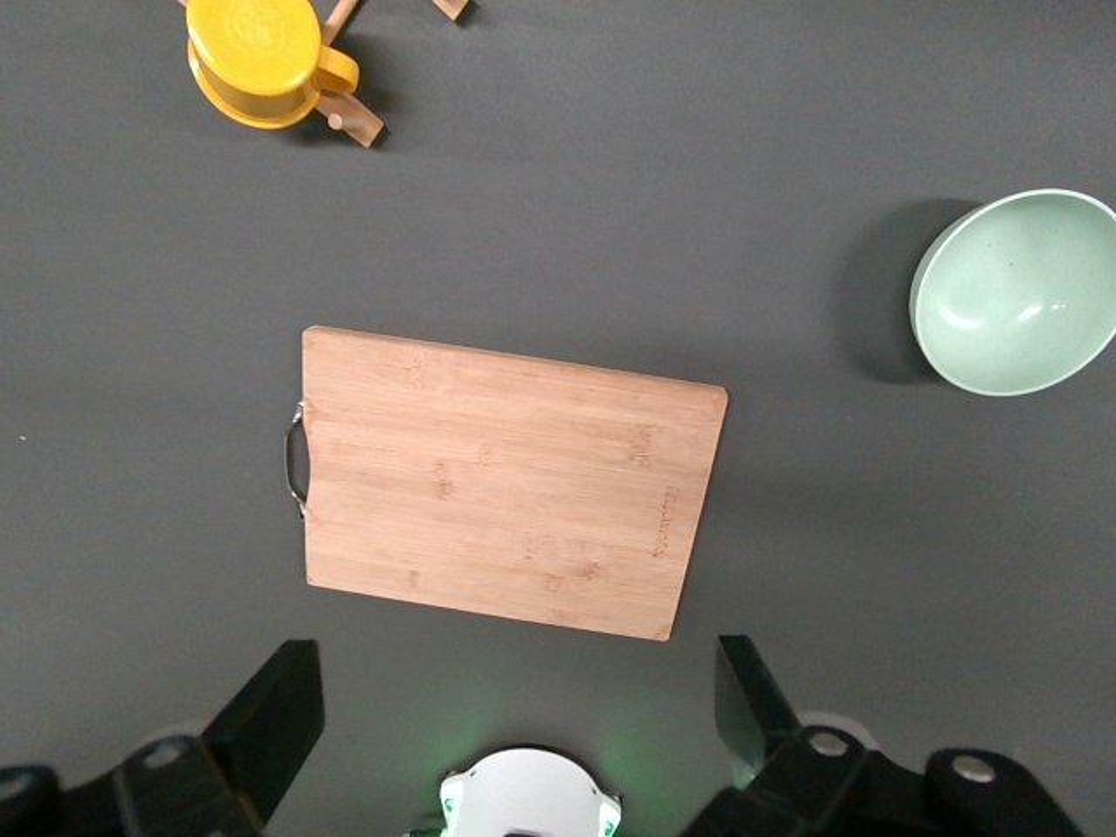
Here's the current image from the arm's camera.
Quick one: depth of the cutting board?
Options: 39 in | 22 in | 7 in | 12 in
22 in

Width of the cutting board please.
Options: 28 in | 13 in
13 in

